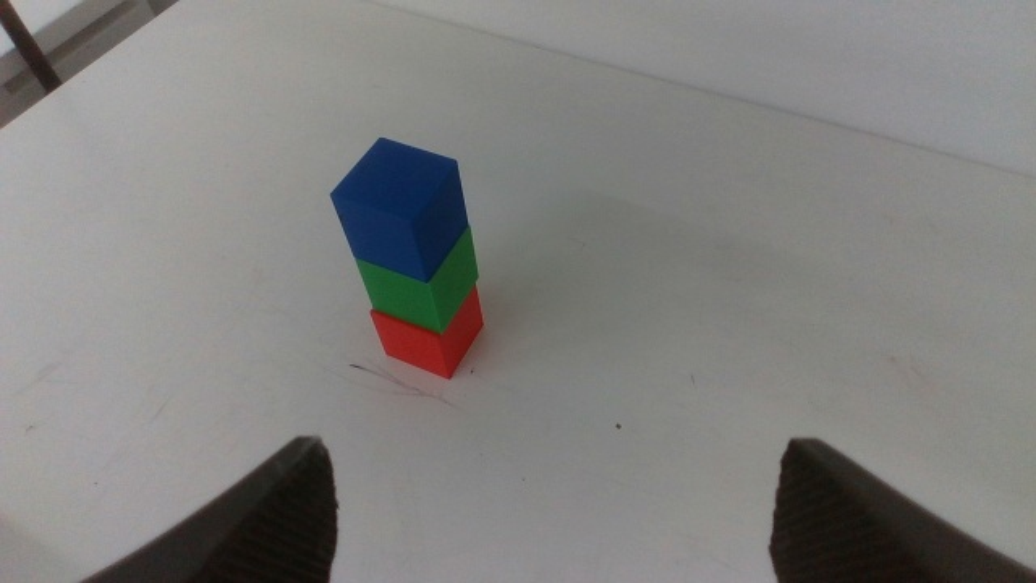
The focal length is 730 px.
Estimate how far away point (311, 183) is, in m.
0.61
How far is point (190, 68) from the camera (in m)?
0.71
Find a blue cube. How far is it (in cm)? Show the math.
Location: (397, 196)
Opposite edges: (338, 185), (463, 229)
Apparent size = √((463 - 338)² + (229 - 185)²) = 133 px
True size ≈ 7.2 cm
Depth = focal length × true size / apparent size = 730 × 7.2 / 133 = 39.5 cm
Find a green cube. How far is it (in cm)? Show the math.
Location: (423, 302)
Opposite edges: (373, 304), (477, 273)
Apparent size = √((477 - 373)² + (304 - 273)²) = 109 px
True size ≈ 6.6 cm
Depth = focal length × true size / apparent size = 730 × 6.6 / 109 = 44.2 cm
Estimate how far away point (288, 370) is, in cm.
50.0
